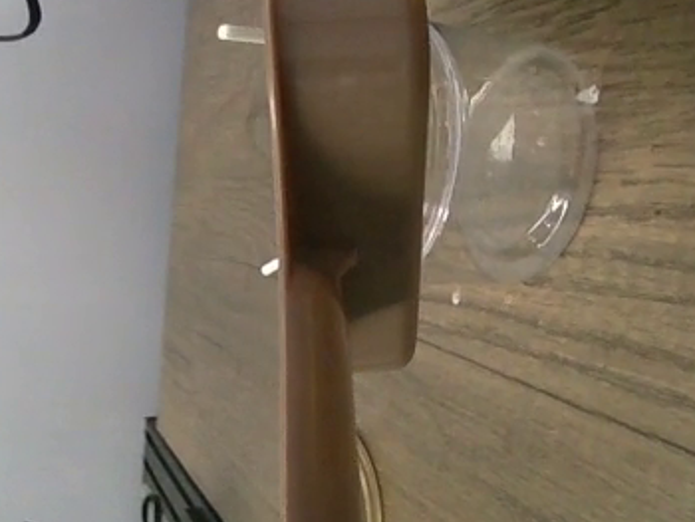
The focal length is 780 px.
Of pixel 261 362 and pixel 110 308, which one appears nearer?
pixel 261 362

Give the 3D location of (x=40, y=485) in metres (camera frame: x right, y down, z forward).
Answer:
(-0.309, 0.226, 0.755)

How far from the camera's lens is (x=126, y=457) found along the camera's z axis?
78.8cm

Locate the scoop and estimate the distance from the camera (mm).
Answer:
(324, 324), 104 mm

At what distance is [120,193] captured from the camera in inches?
29.35

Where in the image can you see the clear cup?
(529, 185)

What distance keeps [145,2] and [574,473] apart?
0.64 m

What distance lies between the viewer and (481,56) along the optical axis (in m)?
0.29

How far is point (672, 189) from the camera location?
0.682 feet

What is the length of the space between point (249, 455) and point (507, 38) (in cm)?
32.2

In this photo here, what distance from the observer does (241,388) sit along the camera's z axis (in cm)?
52.0

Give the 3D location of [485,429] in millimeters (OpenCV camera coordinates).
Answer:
(49, 60, 273)

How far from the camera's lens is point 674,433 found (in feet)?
0.66

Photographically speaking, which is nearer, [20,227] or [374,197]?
[374,197]

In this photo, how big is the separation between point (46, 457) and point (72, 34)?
0.41 meters

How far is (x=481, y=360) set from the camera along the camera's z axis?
27.8 cm

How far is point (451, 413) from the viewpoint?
0.29 meters

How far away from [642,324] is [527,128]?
0.08 meters

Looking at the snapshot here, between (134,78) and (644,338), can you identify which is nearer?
(644,338)
